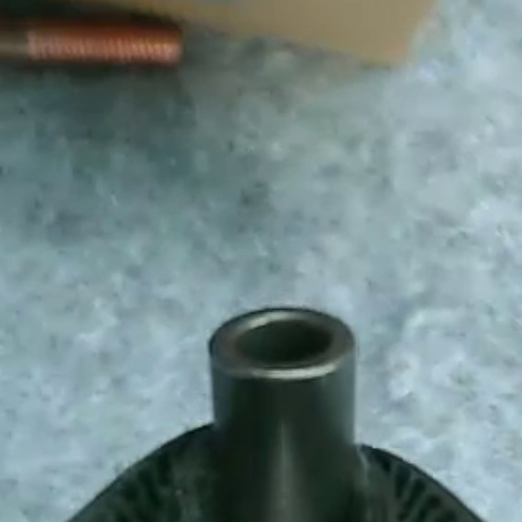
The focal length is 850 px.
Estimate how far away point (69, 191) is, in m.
0.180
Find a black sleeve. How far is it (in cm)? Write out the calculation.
Location: (278, 447)
Opposite edges: (212, 457), (359, 448)
Size in the image = √((359 - 212)² + (457 - 448)²) = 147 px
Physical size ≈ 1.9 cm
Depth = focal length × physical size / size in the image = 850 × 1.9 / 147 = 11.0 cm
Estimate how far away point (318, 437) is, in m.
0.106
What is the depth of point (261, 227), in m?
0.183
